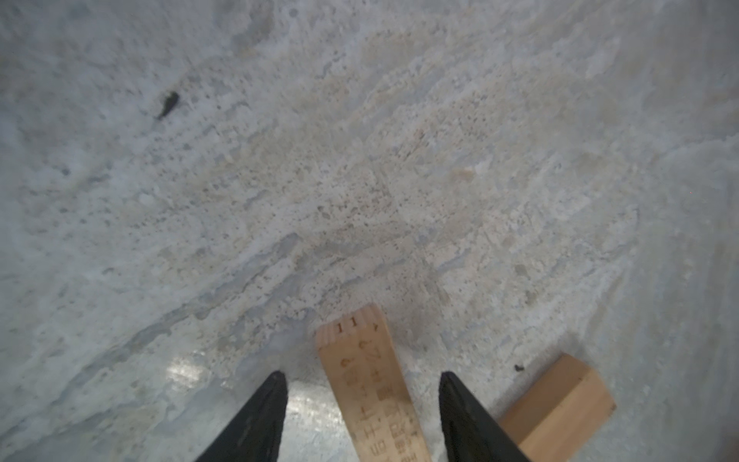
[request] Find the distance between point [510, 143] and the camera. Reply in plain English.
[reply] I'd estimate 10.3 centimeters.
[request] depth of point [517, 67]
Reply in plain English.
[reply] Approximately 10.0 centimeters.
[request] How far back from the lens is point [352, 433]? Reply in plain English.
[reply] I'd say 8.9 centimeters.
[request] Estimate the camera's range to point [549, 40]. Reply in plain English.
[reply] Looks like 10.1 centimeters.
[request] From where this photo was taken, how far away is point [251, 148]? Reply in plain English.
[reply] Its depth is about 8.6 centimeters.
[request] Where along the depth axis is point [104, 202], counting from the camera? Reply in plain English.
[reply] It's about 7.9 centimeters away.
